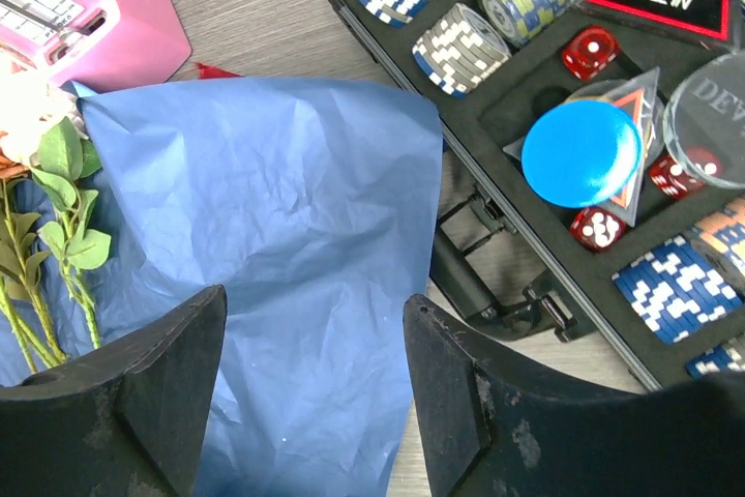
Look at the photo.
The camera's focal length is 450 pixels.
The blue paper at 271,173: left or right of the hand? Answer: Left.
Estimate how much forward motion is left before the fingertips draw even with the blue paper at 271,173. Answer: Approx. 11.2 centimetres.
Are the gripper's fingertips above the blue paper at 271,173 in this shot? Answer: No.
